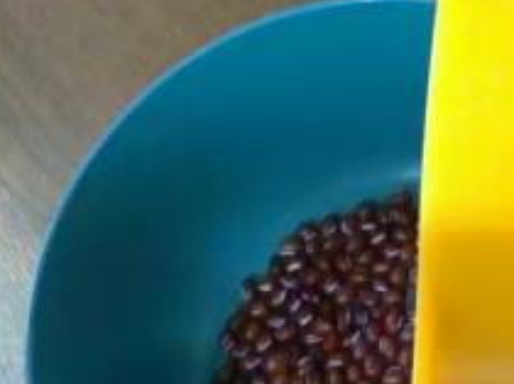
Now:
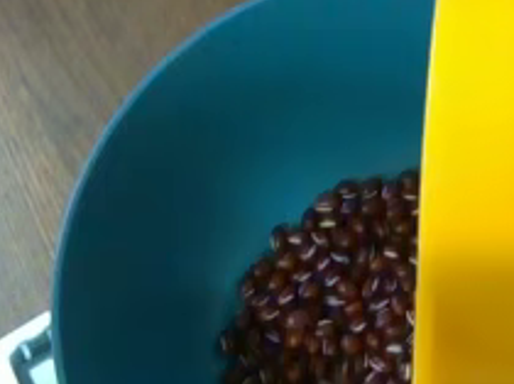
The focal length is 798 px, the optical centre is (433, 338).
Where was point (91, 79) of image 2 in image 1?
[65, 171]
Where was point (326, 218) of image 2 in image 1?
[292, 261]
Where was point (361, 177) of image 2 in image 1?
[319, 216]
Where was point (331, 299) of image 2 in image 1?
[308, 337]
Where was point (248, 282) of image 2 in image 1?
[227, 336]
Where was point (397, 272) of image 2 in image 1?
[366, 302]
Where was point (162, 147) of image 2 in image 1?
[115, 221]
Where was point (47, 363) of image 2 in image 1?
out of view
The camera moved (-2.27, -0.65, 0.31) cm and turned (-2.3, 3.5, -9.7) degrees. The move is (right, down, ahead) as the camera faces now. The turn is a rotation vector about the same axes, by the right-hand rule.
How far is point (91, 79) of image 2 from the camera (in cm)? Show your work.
Match in image 1: (65, 171)
Lens distortion: small
With the camera's turn undone = (65, 171) rotated by (2.3, -3.5, 9.7) degrees = (38, 65)
Disparity in x = 38 - 91 = -53 px
Pixels from centre = 38 - 433 = -395 px
Depth = (focal length · move right - pixels from centre · move ahead) / disparity = (798 · (-2.27) - (-395) · 0.31) / (-53) = (-1811.46 - (-122.45)) / (-53) = -1689.01 / (-53) = 31.9 cm
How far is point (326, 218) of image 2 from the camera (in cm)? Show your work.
Match in image 1: (292, 261)
Lens distortion: small
With the camera's turn undone = (292, 261) rotated by (2.3, -3.5, 9.7) degrees = (259, 200)
Disparity in x = 259 - 326 = -67 px
Pixels from centre = 259 - 433 = -174 px
Depth = (focal length · move right - pixels from centre · move ahead) / disparity = (798 · (-2.27) - (-174) · 0.31) / (-67) = (-1811.46 - (-53.94)) / (-67) = -1757.52 / (-67) = 26.2 cm
